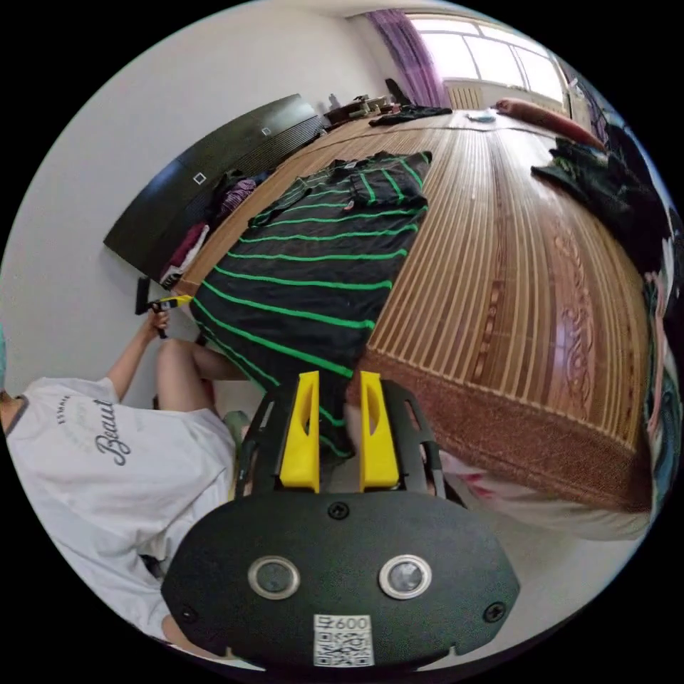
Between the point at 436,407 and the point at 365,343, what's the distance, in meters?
About 0.136 m.
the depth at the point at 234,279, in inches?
About 23.2 in.
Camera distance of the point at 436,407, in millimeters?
About 222 mm.
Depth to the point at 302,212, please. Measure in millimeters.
About 584 mm.
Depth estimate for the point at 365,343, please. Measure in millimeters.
About 300 mm.
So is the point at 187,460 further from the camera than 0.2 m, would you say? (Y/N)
Y.
